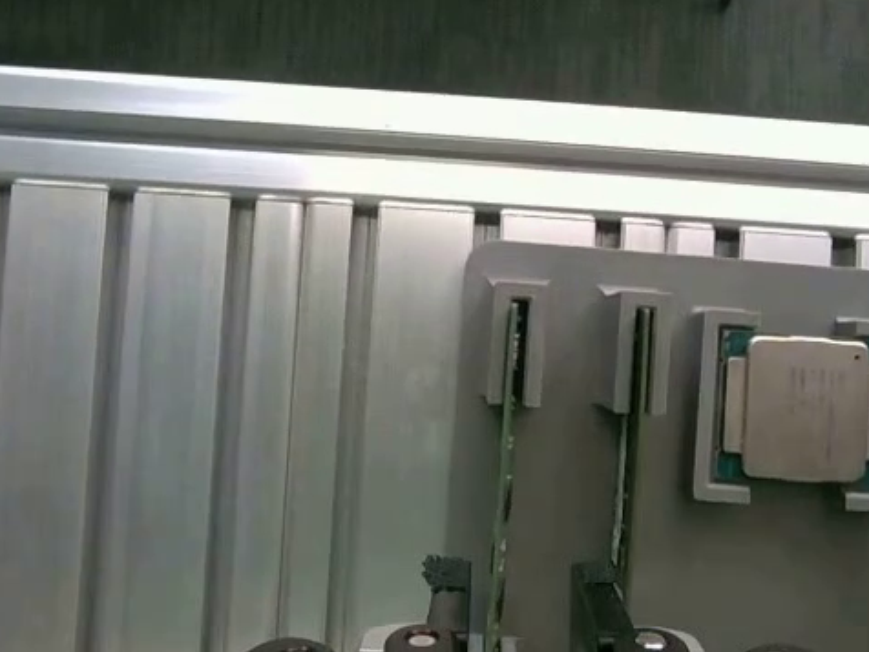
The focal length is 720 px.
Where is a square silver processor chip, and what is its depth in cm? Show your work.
Location: (806, 424)
Endpoints: (804, 481), (809, 339)
Size in the image = √((809 − 804)² + (481 − 339)²) = 142 px
Real size ≈ 4.3 cm
Depth = focal length × real size ÷ size in the image = 720 × 4.3 ÷ 142 = 21.8 cm
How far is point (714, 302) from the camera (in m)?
0.229
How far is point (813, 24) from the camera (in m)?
1.118
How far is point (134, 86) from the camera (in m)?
0.234
